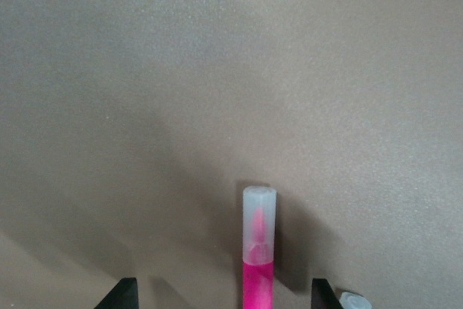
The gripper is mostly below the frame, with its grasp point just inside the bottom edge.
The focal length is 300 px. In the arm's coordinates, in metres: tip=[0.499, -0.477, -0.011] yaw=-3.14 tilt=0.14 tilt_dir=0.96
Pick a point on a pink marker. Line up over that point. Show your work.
Pink marker: pixel (259, 198)
Going straight down, the gripper lands at: (225, 297)
Error right in the image ≈ 0.020 m
Error up in the image ≈ 0.060 m
Image right, in the arm's axes = (cos(yaw), sin(yaw)) = (cos(-3.14), sin(-3.14)) = (-1.000, -0.002)
Image up, in the arm's axes = (-sin(yaw), cos(yaw)) = (0.002, -1.000)
Move = error right × image right + error up × image up = 0.020 × (-1.000, -0.002) + 0.060 × (0.002, -1.000) = (-0.020, -0.060) m
Target = tip + move = (0.499, -0.477) + (-0.020, -0.060) = (0.479, -0.537) m
Length of the move = √((-0.020)² + (-0.060)²) = 0.063 m
Lined up to begin with (within 0.02 m)? 0.063 ≥ 0.02, so no
